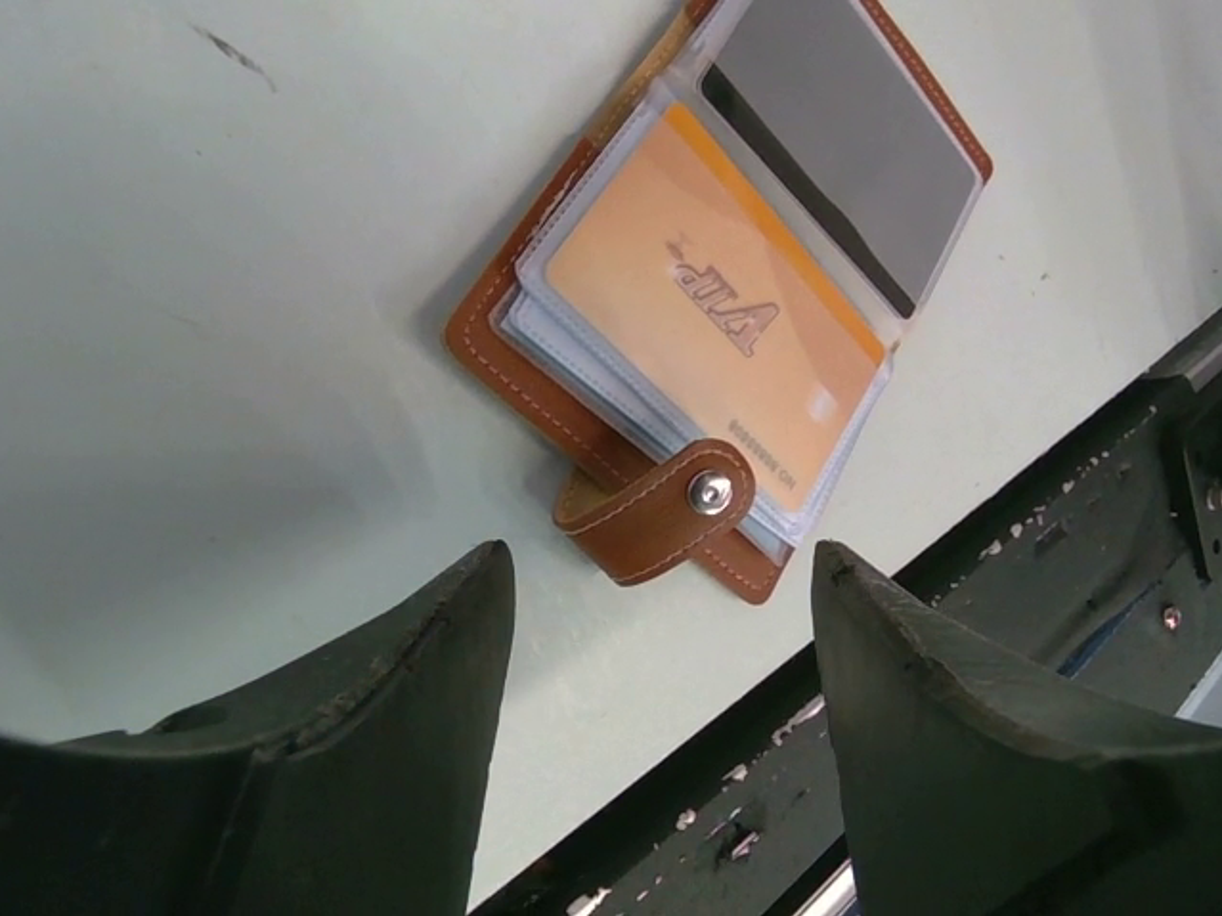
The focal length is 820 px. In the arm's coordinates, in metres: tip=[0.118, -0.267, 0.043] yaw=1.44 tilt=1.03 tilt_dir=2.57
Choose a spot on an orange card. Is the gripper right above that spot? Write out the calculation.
Orange card: pixel (708, 326)
Where the gripper would land: (591, 548)
Gap right in the image ≈ 0.030 m
Gap up in the image ≈ 0.048 m
Image right, in the arm's axes = (cos(yaw), sin(yaw)) = (cos(1.44), sin(1.44)) = (0.130, 0.991)
Image up, in the arm's axes = (-sin(yaw), cos(yaw)) = (-0.991, 0.130)
Move = gap right · image right + gap up · image up = 0.030 · (0.130, 0.991) + 0.048 · (-0.991, 0.130) = (-0.044, 0.036) m
Goal = tip + move = (0.118, -0.267) + (-0.044, 0.036) = (0.074, -0.231) m
Distance to move = √((-0.044)² + 0.036²) = 0.057 m
Lined up (within 0.02 m)? 0.057 ≥ 0.02, so no
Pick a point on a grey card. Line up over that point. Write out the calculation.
Grey card: pixel (838, 144)
Where the gripper would land: (591, 548)
Gap right in the image ≈ 0.070 m
Gap up in the image ≈ 0.098 m
Image right, in the arm's axes = (cos(yaw), sin(yaw)) = (cos(1.44), sin(1.44)) = (0.130, 0.991)
Image up, in the arm's axes = (-sin(yaw), cos(yaw)) = (-0.991, 0.130)
Move = gap right · image right + gap up · image up = 0.070 · (0.130, 0.991) + 0.098 · (-0.991, 0.130) = (-0.088, 0.082) m
Goal = tip + move = (0.118, -0.267) + (-0.088, 0.082) = (0.030, -0.185) m
Distance to move = √((-0.088)² + 0.082²) = 0.120 m
Already lined up (within 0.02 m)? 0.120 ≥ 0.02, so no
